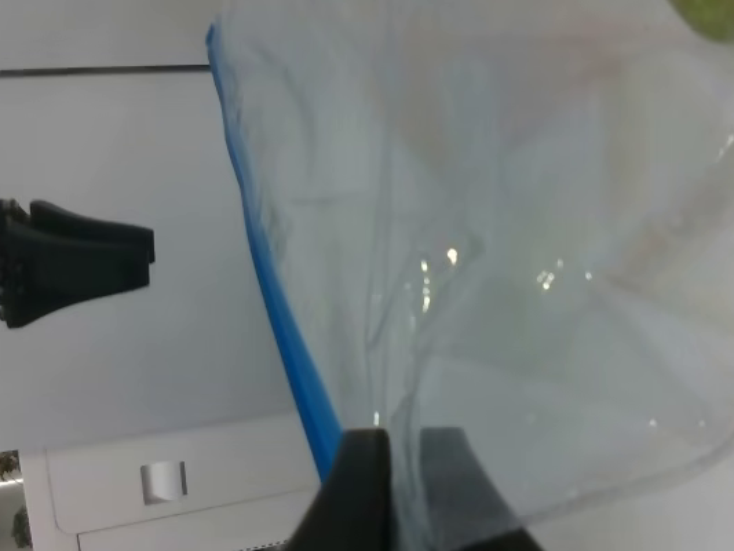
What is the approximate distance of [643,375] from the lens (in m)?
0.268

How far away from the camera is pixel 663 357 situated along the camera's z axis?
0.265 metres

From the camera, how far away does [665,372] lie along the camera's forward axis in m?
0.264

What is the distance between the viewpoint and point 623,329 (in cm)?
27.6

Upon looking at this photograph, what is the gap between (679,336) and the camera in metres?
0.264

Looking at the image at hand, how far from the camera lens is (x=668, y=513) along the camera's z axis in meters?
0.260

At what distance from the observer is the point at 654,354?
26.8cm
